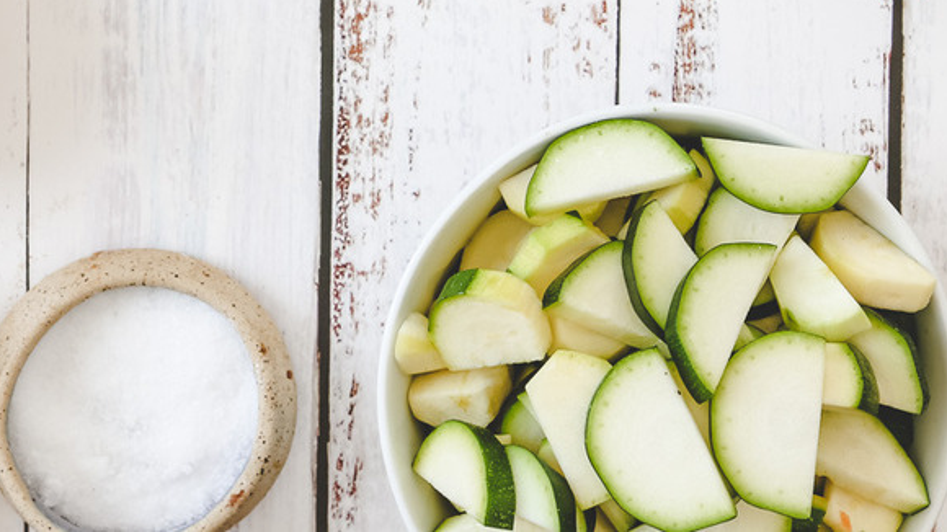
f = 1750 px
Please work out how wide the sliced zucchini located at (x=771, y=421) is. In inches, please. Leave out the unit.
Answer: 1.0
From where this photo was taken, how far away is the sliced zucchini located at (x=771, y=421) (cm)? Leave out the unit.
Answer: 41.4
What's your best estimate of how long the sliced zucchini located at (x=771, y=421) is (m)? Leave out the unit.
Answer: 0.042
